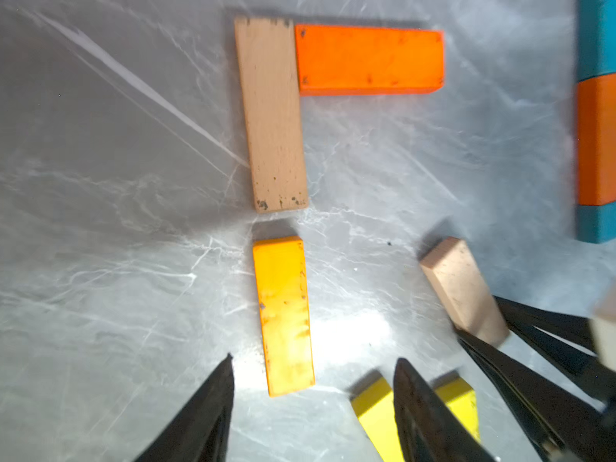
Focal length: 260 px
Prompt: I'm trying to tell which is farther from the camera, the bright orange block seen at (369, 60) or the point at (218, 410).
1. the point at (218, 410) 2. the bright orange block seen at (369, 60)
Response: 2

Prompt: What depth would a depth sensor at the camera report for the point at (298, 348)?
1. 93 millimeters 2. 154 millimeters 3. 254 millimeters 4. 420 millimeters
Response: 2

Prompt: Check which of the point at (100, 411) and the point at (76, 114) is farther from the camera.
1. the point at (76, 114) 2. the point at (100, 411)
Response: 2

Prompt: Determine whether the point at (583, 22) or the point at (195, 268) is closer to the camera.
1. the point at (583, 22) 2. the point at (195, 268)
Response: 2

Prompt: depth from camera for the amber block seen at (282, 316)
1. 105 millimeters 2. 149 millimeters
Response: 2

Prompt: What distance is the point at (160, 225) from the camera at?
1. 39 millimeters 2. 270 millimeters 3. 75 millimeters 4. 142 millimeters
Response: 4

